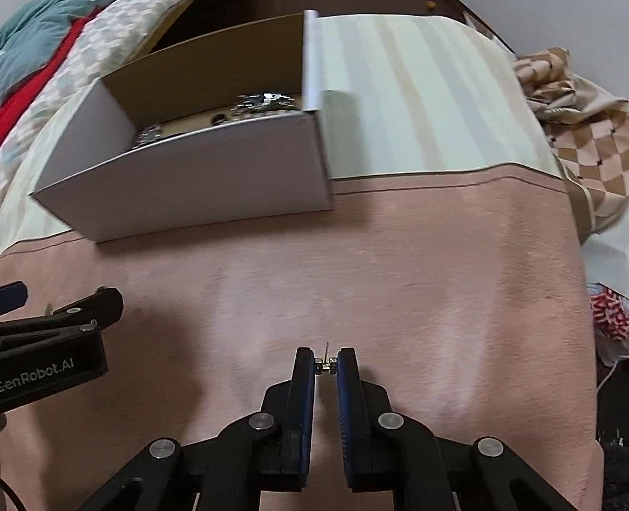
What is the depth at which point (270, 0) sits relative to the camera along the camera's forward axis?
1.430 m

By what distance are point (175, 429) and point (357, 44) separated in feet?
1.088

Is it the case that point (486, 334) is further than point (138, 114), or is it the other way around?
point (138, 114)

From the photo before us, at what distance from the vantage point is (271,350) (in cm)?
15.0

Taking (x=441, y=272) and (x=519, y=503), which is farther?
(x=441, y=272)

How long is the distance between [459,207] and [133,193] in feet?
0.591

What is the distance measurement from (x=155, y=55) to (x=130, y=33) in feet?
1.708

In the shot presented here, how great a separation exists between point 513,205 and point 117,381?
0.835 feet

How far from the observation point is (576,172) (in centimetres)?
42.7

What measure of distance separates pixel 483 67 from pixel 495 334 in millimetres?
228

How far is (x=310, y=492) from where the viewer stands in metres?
0.117

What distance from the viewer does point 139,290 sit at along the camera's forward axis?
17.6 centimetres

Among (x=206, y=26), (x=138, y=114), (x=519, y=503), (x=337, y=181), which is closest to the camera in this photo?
(x=519, y=503)

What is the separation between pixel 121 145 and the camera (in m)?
0.227

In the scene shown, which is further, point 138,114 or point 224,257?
point 138,114

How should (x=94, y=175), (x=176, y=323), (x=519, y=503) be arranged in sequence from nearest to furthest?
(x=519, y=503) → (x=94, y=175) → (x=176, y=323)

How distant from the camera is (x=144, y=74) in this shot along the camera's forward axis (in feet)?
0.647

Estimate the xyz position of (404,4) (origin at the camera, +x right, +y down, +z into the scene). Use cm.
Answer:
(43.2, -127.0, 121.2)

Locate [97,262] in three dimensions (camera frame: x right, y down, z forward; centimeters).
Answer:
(-15.5, 0.3, 19.3)

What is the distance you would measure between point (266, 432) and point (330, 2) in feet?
6.004

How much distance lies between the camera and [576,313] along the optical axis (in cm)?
13.2

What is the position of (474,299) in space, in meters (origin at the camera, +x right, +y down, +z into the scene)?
(0.079, 0.021, 0.144)

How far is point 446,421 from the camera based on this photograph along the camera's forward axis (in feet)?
0.400
